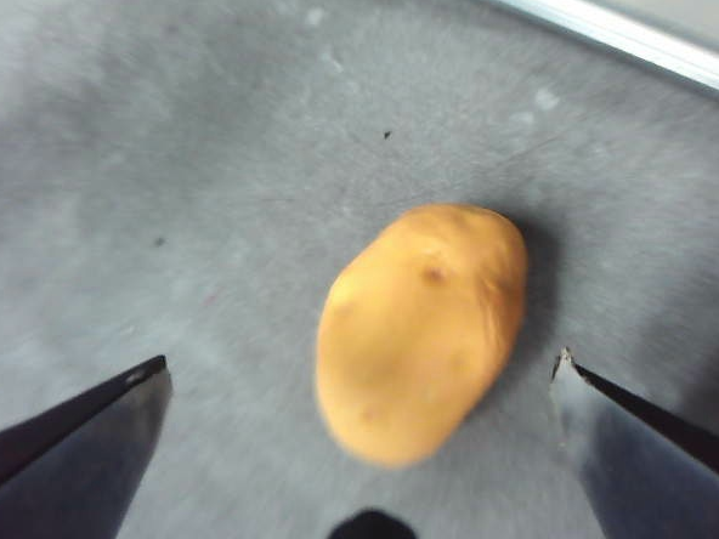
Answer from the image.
The spot at pixel (62, 493) and the potato located at (423, 328) are 10.5 cm apart.
The distance from the camera to the spot at pixel (531, 243) exceeds that to the potato located at (423, 328) by 5.1 cm.
Of the spot at pixel (62, 493) and the spot at pixel (33, 149), the more distant from the viewpoint is the spot at pixel (33, 149).
In terms of distance to the camera, between the spot at pixel (182, 351) and the spot at pixel (531, 421) the larger belongs to the spot at pixel (182, 351).
The distance from the camera to the spot at pixel (194, 497) is 23.1 cm.
Looking through the camera, the spot at pixel (227, 369) is about 24.3 cm away.
